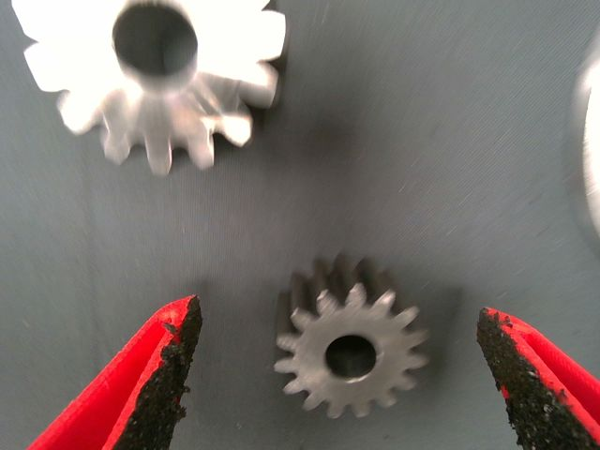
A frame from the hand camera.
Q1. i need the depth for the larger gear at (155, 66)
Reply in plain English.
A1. Seen from the camera, the larger gear at (155, 66) lies at a depth of 4 inches.

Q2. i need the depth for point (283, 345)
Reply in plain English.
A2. Seen from the camera, point (283, 345) lies at a depth of 4 inches.

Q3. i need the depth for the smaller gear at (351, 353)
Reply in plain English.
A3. Seen from the camera, the smaller gear at (351, 353) lies at a depth of 4 inches.

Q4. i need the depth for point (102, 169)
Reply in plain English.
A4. Seen from the camera, point (102, 169) lies at a depth of 4 inches.

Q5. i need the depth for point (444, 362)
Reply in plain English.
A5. Seen from the camera, point (444, 362) lies at a depth of 5 inches.

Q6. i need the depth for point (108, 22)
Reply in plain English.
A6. Seen from the camera, point (108, 22) lies at a depth of 3 inches.

